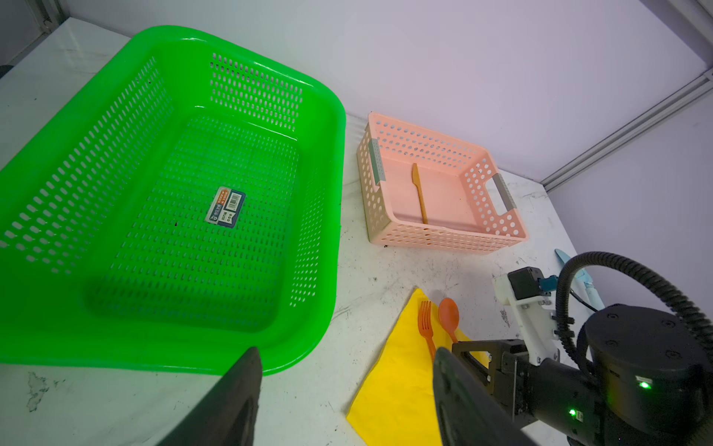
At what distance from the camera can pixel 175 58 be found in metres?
0.333

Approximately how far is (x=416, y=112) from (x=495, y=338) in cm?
45.9

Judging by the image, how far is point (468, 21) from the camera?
1.451 feet

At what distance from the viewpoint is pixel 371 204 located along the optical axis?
0.398 meters

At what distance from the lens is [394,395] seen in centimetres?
30.6

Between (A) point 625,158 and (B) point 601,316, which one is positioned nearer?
(B) point 601,316

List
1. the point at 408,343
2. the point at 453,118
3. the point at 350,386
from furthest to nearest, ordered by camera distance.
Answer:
the point at 453,118
the point at 408,343
the point at 350,386

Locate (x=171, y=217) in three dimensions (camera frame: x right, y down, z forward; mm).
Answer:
(-217, -2, 305)

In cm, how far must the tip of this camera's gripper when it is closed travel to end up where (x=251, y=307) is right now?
23.3

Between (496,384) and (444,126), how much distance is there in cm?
52.7

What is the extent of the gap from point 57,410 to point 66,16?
1.809 feet

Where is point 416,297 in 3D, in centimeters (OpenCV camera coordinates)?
(10.3, 11.3, 38.7)

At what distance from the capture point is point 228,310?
0.927 feet

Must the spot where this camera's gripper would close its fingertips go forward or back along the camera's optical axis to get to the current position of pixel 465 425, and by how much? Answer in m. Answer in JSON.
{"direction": "back", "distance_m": 0.023}

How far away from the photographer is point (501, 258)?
523 millimetres

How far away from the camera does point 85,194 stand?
0.240m

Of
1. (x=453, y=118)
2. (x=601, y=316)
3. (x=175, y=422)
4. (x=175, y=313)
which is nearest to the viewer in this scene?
(x=601, y=316)

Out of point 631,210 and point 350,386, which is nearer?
point 350,386

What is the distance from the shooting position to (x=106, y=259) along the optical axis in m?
0.260

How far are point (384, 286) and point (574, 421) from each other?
0.745 feet

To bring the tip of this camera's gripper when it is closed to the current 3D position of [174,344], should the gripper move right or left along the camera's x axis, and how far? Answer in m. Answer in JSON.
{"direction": "left", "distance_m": 0.123}

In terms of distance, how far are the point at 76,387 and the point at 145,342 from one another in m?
0.118

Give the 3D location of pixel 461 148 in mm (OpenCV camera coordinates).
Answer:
(234, -139, 527)

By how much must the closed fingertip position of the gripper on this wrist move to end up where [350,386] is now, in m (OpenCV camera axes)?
(0.001, 0.134, 0.202)

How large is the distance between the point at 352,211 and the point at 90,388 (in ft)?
1.129

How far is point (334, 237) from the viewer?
26.8cm

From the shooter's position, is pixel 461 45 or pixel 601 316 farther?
pixel 461 45
